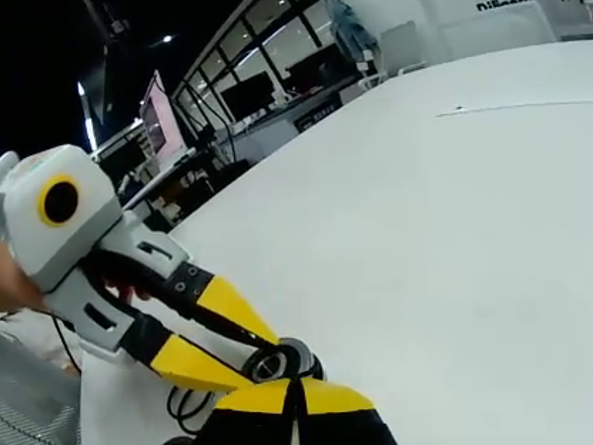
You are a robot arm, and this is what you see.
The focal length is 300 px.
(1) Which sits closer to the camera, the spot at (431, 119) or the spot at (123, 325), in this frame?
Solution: the spot at (123, 325)
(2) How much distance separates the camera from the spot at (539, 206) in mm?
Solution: 150 mm
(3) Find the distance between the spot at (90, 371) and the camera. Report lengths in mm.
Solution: 257 mm
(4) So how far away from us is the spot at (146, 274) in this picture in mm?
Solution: 154 mm
